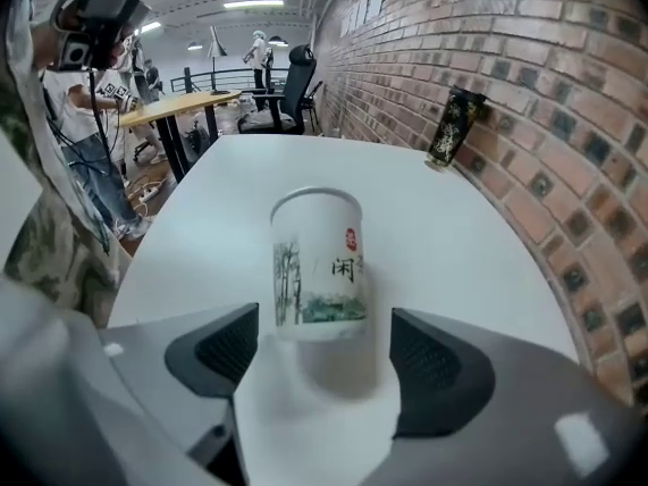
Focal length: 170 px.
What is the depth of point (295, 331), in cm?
6.6
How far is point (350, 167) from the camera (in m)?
0.297
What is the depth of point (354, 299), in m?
0.085
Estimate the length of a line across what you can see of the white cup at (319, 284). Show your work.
Physical size: about 8.1 cm
Opposite edges: (315, 187), (322, 337)
Size in the image = sqrt((322 - 315)^2 + (337 - 187)^2) = 150 px
